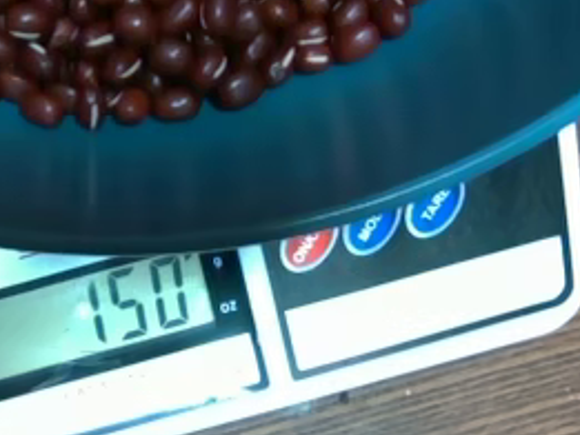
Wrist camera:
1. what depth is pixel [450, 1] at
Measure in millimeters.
126 millimeters
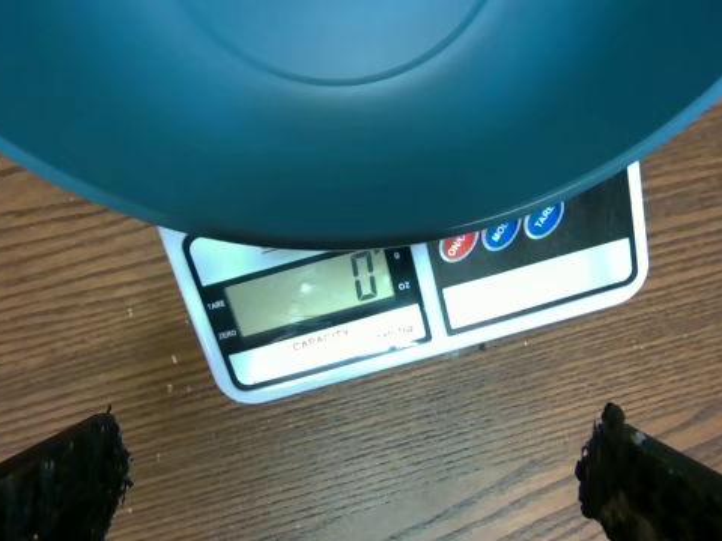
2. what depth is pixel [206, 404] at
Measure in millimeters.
179 millimeters
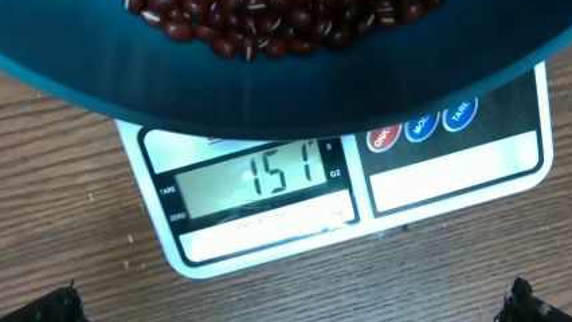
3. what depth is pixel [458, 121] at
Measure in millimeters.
157 millimeters
